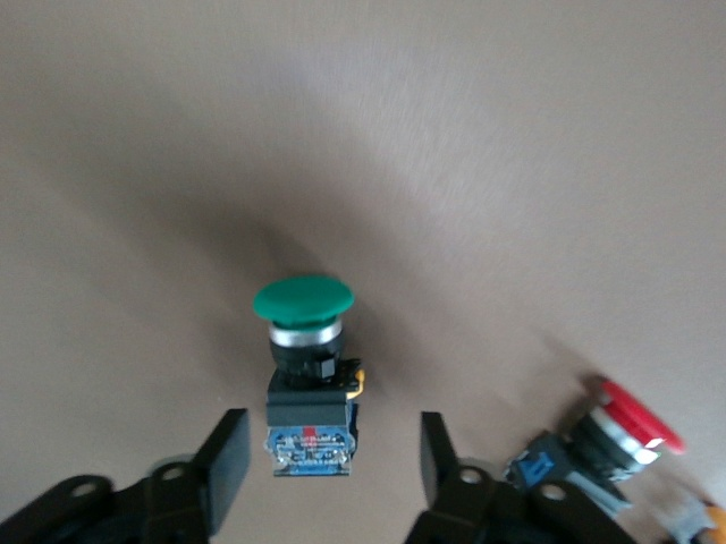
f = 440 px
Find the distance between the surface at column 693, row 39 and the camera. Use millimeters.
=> 170 millimeters from the camera.
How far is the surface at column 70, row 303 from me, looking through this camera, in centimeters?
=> It's about 18.4 centimeters away.
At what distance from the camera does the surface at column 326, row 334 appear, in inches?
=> That's 6.6 inches.
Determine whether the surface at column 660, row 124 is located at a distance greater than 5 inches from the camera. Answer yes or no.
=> Yes
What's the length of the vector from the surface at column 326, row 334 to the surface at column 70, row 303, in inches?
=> I'd say 4.4 inches.
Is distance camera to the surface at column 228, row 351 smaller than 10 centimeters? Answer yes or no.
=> No
